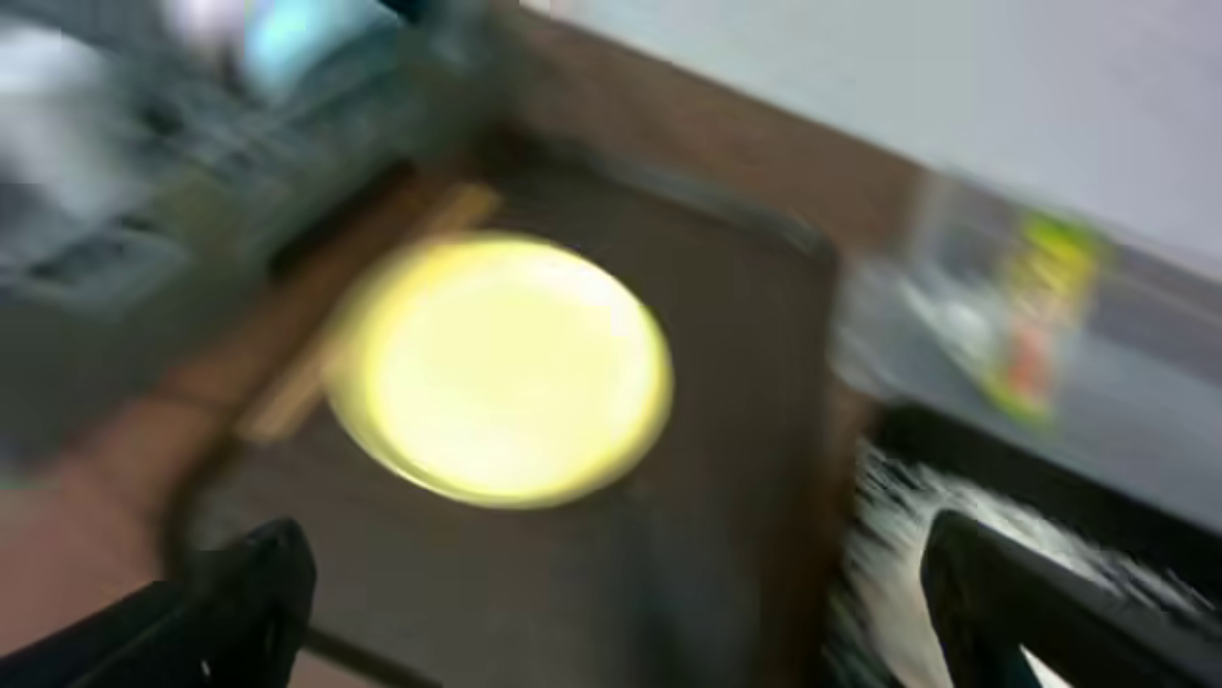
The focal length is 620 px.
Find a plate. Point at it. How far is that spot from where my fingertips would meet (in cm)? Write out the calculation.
Where the fingertips would meet: at (603, 568), depth ≈ 9.5 cm
Plate: at (501, 364), depth ≈ 38.0 cm
Ahead = object depth − fingertip depth = 38.0 − 9.5 = 28.5 cm
Right of the fingertips ≈ -6.3 cm
Down from the fingertips ≈ -2.1 cm
Total distance = √(ahead² + right² + down²) = √(28.5² + (-6.3)² + (-2.1)²) = 29.3 cm
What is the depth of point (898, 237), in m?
0.524
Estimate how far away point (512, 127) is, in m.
0.539
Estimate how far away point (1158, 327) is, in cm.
42.1
